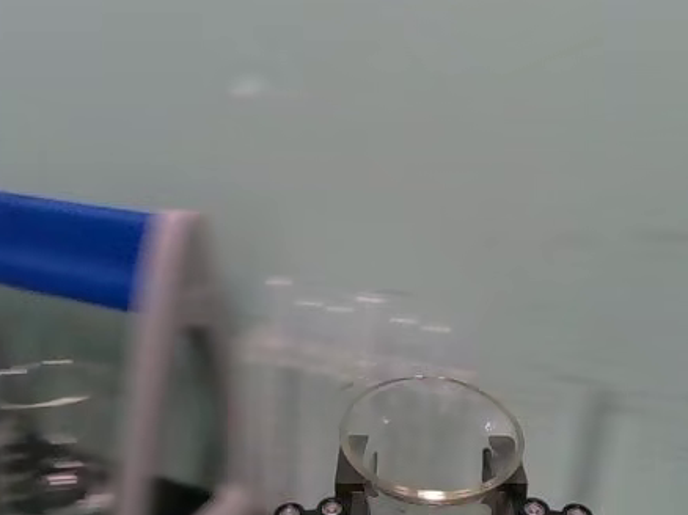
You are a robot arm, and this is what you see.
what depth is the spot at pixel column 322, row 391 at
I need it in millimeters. 497 millimetres
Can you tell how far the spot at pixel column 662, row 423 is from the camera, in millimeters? 388 millimetres
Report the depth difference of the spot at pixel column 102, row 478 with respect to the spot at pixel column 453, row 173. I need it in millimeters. 129 millimetres
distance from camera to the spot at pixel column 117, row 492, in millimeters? 419 millimetres
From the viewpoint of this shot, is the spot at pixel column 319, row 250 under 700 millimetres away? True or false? true
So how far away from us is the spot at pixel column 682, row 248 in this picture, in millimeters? 363 millimetres
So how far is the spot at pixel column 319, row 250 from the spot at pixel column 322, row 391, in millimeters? 114 millimetres
